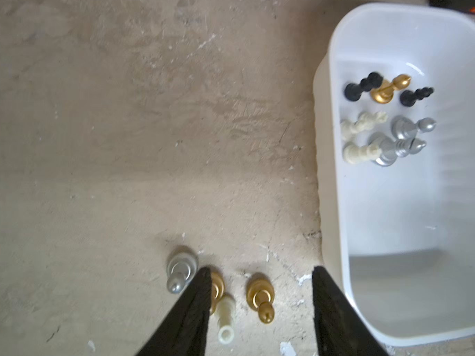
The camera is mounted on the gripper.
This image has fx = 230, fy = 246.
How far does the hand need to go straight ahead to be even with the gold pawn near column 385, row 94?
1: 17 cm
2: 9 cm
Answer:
1: 17 cm
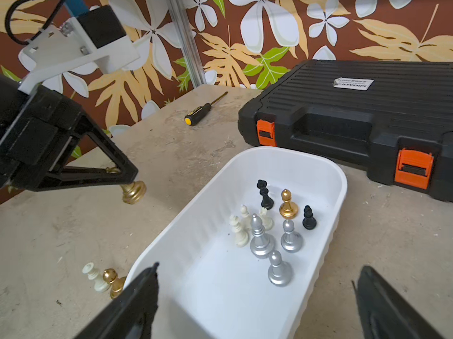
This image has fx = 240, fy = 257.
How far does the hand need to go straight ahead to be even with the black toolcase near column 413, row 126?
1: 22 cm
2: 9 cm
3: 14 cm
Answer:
1: 22 cm
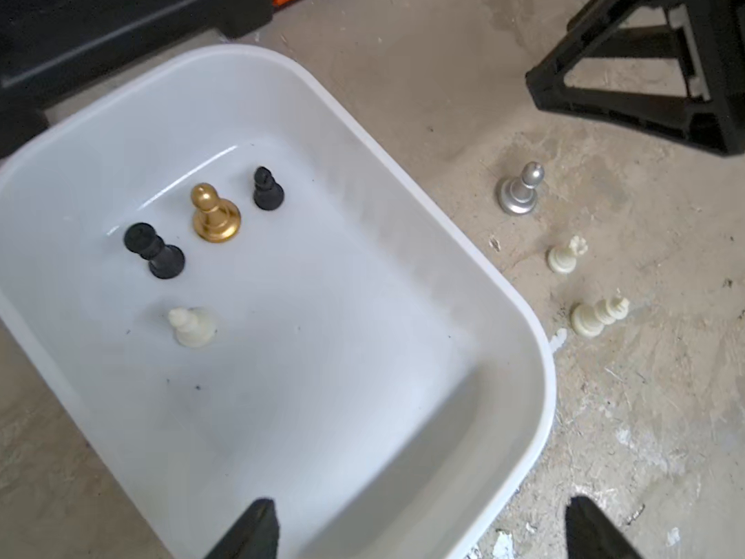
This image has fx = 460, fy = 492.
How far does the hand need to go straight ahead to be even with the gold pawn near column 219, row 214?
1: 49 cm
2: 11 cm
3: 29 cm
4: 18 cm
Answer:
4: 18 cm
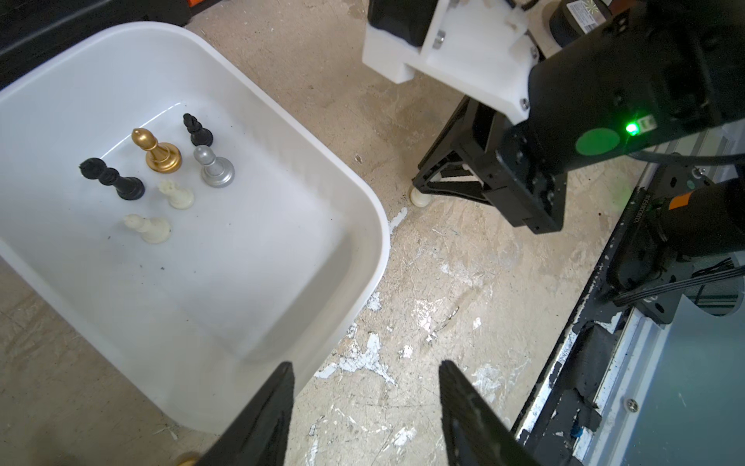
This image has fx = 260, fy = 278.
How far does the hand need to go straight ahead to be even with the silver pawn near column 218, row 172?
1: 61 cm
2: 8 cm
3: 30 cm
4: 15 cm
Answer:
4: 15 cm
